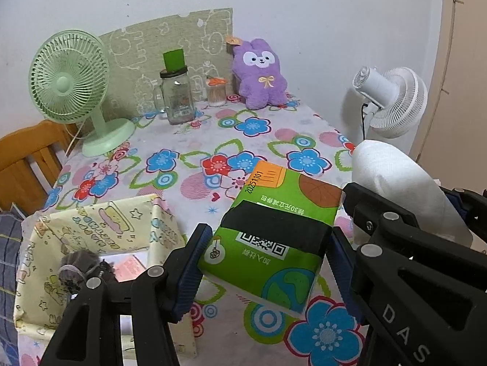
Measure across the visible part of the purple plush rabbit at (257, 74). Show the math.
Real span ~ 12.9 cm
Edges: (235, 80), (280, 68)
Span in pixels = sqrt((280 - 235)**2 + (80 - 68)**2) = 47 px
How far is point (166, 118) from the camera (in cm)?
57.5
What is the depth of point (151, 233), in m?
0.173
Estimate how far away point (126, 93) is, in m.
0.555
